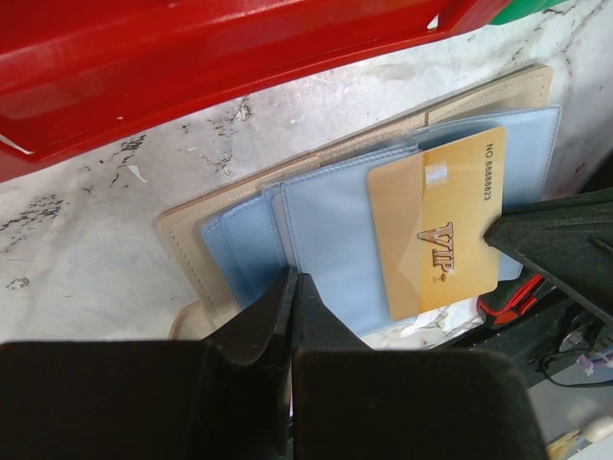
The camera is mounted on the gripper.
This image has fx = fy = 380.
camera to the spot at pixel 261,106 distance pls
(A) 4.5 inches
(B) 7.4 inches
A
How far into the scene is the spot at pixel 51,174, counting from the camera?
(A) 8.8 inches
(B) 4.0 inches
B
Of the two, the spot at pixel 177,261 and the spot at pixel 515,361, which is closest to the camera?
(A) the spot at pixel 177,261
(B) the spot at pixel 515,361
A
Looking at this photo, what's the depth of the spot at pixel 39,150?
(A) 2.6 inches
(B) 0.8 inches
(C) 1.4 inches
A
